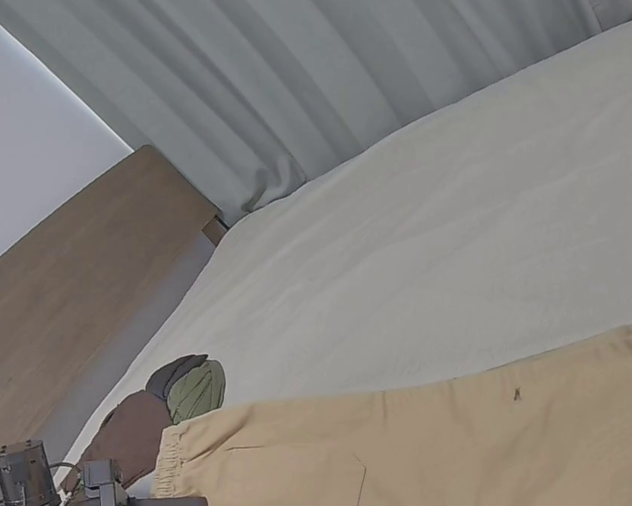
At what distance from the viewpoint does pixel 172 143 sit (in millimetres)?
1395

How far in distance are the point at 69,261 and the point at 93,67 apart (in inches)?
29.31

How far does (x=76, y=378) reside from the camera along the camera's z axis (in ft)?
2.914

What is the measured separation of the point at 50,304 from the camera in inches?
36.44

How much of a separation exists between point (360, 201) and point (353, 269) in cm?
28.7

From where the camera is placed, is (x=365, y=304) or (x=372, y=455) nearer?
(x=372, y=455)

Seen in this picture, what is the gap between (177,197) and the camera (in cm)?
143.3

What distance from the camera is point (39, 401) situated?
2.574 ft

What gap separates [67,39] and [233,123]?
0.688 metres

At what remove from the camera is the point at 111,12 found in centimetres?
115.9

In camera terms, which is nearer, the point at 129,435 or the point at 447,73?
the point at 129,435

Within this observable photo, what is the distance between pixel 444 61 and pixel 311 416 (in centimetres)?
106.4

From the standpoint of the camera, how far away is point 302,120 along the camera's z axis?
4.287 ft

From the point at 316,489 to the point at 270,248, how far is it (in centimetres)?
76.6

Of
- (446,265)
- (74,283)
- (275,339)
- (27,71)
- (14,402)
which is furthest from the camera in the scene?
(27,71)

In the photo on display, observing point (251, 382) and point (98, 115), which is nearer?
point (251, 382)

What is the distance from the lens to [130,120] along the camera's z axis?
136.6 cm

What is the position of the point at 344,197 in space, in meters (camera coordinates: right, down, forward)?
(0.070, -0.134, 0.994)

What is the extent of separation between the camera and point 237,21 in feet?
3.795

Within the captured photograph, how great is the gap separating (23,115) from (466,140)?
4.497 feet

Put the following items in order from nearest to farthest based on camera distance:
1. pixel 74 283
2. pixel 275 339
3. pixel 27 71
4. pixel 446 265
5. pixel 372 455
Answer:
pixel 372 455, pixel 446 265, pixel 275 339, pixel 74 283, pixel 27 71

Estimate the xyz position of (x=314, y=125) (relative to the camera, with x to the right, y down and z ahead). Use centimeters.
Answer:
(0.2, -41.4, 131.4)

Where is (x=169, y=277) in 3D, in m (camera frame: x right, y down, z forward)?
(-0.489, 0.071, 1.270)
